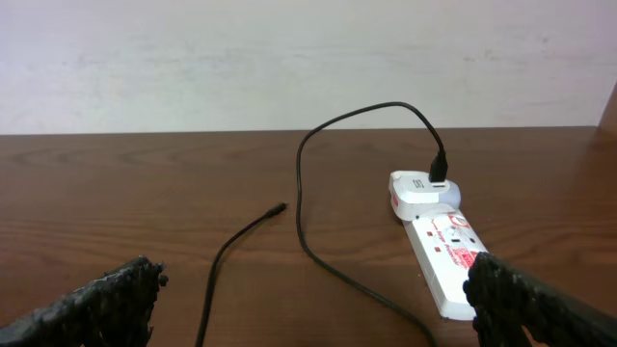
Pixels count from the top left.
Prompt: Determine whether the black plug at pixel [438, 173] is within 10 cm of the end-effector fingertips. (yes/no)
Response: no

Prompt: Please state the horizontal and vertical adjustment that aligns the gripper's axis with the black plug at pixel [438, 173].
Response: right: 14.3 cm / down: 7.1 cm

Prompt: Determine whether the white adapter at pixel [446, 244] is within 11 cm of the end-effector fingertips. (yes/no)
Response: no

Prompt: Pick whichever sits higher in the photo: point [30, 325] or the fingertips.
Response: the fingertips

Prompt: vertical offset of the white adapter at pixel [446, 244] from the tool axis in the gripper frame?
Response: down: 12.2 cm

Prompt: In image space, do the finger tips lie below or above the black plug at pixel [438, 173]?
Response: below

